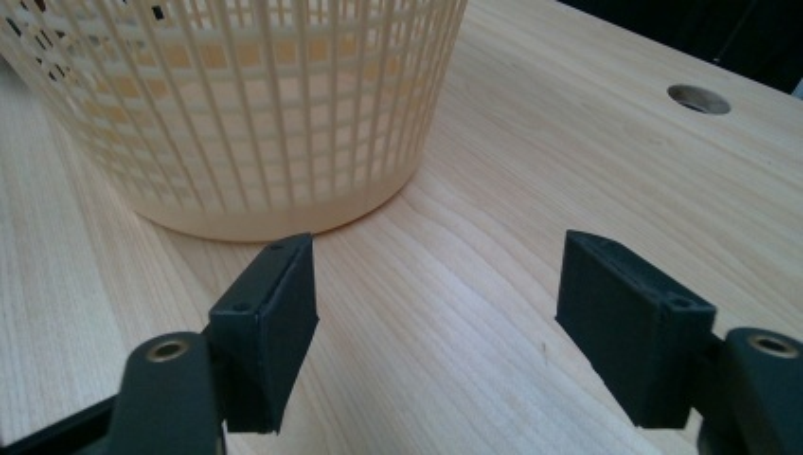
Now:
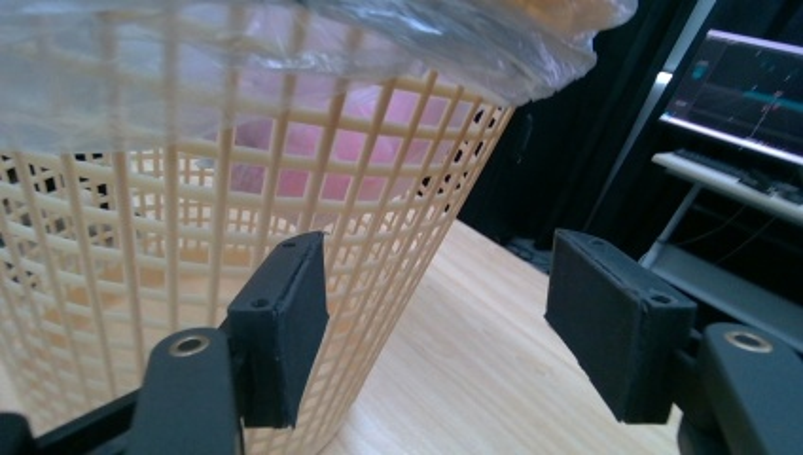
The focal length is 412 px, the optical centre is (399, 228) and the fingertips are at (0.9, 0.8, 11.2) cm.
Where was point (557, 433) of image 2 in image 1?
[672, 198]
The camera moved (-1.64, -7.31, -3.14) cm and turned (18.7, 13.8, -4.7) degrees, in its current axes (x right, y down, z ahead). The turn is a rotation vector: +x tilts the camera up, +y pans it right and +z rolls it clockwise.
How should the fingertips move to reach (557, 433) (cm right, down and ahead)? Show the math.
Same point in image 1: (672, 198)
Lens distortion: small
Corrected for the turn = (672, 198) rotated by (-18.7, -13.8, 4.7) degrees = (549, 348)
Shift in y = 348 - 433 = -85 px
Pixels from centre = 348 - 228 = 120 px
Depth = (focal length * move down - pixels from centre * move ahead) / shift = (412 * (-7.31) - 120 * (-3.14)) / (-85) = (-3011.72 - (-376.8)) / (-85) = -2634.92 / (-85) = 31.0 cm
Right of the camera ≈ 12.0 cm
Down from the camera ≈ 15.6 cm
From the fingertips = (right, down, depth) - fingertips = (12.0, 15.6, 31.0) - (0.9, 0.8, 11.2) = (11.1, 14.8, 19.8) cm
Would the fingertips close on that exact spot? no
